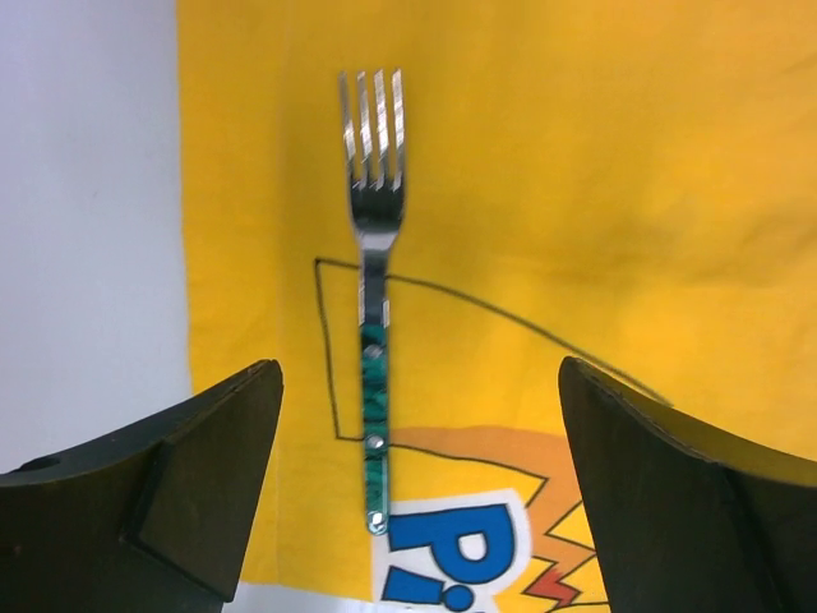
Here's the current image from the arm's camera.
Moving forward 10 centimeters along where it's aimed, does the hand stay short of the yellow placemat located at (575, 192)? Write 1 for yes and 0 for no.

0

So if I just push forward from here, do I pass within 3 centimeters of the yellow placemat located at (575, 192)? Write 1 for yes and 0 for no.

0

